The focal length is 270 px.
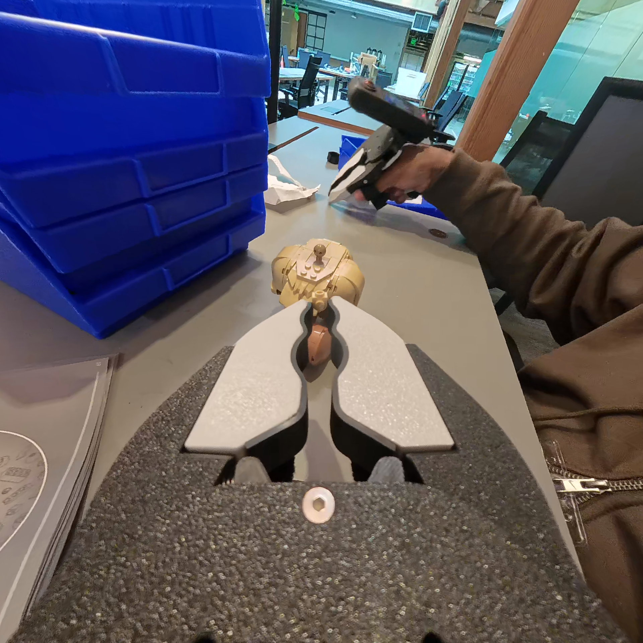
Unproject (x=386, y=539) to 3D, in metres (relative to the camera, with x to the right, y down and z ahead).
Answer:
(0.011, 0.037, 0.045)

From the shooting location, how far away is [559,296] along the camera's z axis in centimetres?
40.4

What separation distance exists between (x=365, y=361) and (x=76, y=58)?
0.183 meters

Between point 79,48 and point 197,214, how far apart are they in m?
0.105

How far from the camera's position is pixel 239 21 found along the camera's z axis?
0.699 feet

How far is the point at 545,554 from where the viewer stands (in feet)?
0.154

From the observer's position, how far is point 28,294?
0.217 meters

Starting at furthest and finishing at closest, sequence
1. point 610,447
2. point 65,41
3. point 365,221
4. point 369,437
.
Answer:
point 365,221 > point 610,447 > point 65,41 > point 369,437

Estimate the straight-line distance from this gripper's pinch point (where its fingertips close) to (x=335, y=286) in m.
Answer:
0.069

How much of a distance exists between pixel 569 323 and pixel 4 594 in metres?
0.590

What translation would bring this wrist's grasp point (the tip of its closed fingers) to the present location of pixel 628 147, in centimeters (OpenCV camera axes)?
(62.7, -34.5, 40.6)

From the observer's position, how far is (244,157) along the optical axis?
24.1 centimetres

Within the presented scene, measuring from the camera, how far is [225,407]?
0.073m

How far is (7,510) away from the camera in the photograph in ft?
0.409

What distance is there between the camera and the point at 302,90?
360.2 cm

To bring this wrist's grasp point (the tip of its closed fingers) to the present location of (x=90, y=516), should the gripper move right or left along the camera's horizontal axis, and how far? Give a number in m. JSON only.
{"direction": "left", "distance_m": 0.044}

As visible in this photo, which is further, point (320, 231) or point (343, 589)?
point (320, 231)

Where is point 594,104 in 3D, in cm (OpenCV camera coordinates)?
(55.9, -44.4, 55.2)

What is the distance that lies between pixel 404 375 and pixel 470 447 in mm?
26

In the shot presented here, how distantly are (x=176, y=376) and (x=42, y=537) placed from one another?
10.2cm

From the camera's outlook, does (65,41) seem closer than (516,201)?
Yes

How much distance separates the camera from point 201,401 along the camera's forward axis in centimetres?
7.5

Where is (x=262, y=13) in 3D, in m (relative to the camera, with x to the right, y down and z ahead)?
(-0.045, -0.236, 0.206)

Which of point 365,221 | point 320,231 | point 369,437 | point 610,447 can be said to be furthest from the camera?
point 365,221

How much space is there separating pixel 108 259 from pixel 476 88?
582.1cm

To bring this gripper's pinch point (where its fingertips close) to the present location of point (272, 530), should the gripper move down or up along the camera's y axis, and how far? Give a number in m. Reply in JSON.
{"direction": "down", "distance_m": 0.046}

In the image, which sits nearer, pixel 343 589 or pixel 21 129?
pixel 343 589
